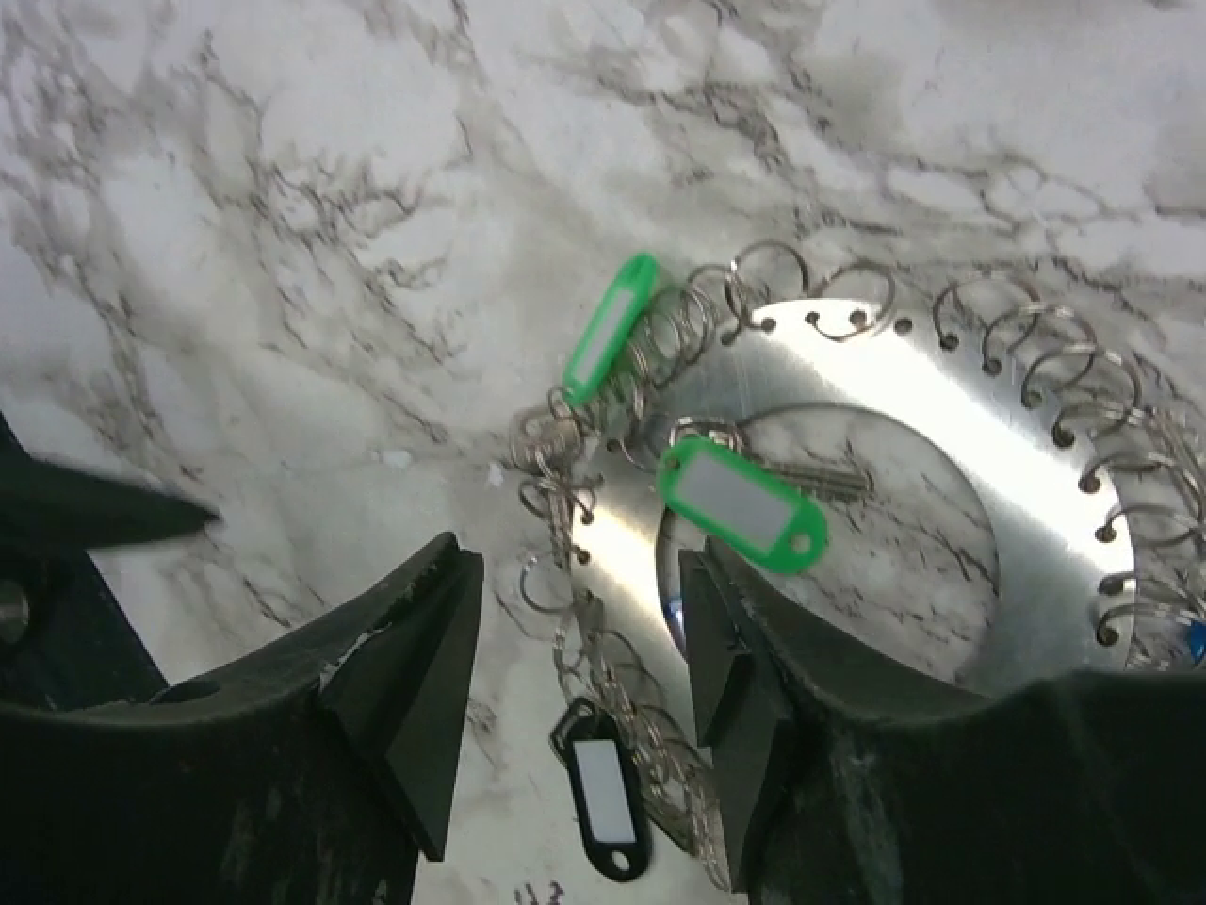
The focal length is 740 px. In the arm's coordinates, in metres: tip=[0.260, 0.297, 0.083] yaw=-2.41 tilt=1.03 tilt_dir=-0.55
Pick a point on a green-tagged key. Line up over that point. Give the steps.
Green-tagged key: at (709, 485)
Where the gripper would land: (693, 545)
Error right in the image ≈ 0.007 m
Error up in the image ≈ 0.017 m
Image right, in the arm's axes = (cos(yaw), sin(yaw)) = (cos(-2.41), sin(-2.41)) = (-0.744, -0.668)
Image up, in the arm's axes = (-sin(yaw), cos(yaw)) = (0.668, -0.744)
Move = error right × image right + error up × image up = 0.007 × (-0.744, -0.668) + 0.017 × (0.668, -0.744) = (0.006, -0.017) m
Goal = tip + move = (0.260, 0.297) + (0.006, -0.017) = (0.266, 0.280) m
Length of the move = √(0.006² + (-0.017)²) = 0.018 m
Lined up before moving (within 0.02 m)? 0.018 < 0.02, so yes
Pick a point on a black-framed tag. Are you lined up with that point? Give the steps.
Black-framed tag: at (605, 781)
Where the gripper would land: (693, 545)
Error right in the image ≈ -0.030 m
Error up in the image ≈ -0.070 m
Image right, in the arm's axes = (cos(yaw), sin(yaw)) = (cos(-2.41), sin(-2.41)) = (-0.744, -0.668)
Image up, in the arm's axes = (-sin(yaw), cos(yaw)) = (0.668, -0.744)
Move = error right × image right + error up × image up = -0.030 × (-0.744, -0.668) + (-0.070) × (0.668, -0.744) = (-0.024, 0.072) m
Goal = tip + move = (0.260, 0.297) + (-0.024, 0.072) = (0.236, 0.369) m
Length of the move = √((-0.024)² + 0.072²) = 0.076 m
Lined up (within 0.02 m)? 0.076 ≥ 0.02, so no
